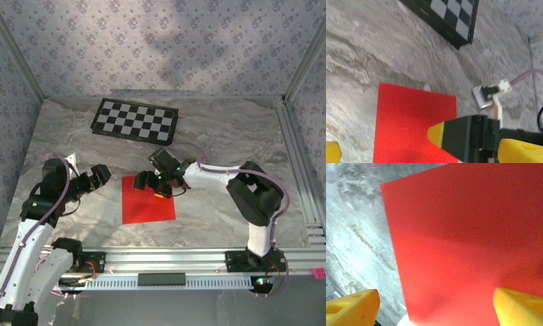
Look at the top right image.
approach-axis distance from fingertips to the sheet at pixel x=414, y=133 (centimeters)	17.1
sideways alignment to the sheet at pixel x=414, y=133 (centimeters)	left by 0.7
